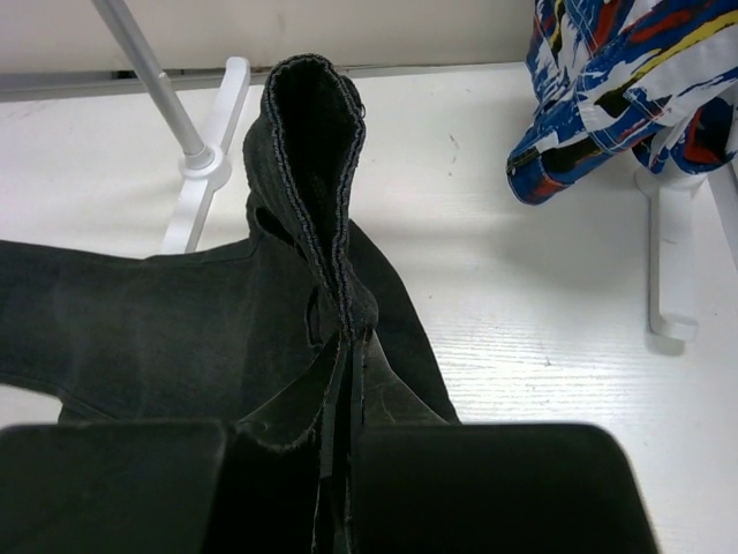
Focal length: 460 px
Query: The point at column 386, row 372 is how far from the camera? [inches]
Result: 4.1 in.
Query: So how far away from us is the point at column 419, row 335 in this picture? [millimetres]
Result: 428 mm.
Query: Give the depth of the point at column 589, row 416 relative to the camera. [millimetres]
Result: 377 mm.
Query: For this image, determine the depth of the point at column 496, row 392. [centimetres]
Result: 39.7 cm.
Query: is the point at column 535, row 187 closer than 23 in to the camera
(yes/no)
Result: Yes.
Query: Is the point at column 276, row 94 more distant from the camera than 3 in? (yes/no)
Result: Yes.
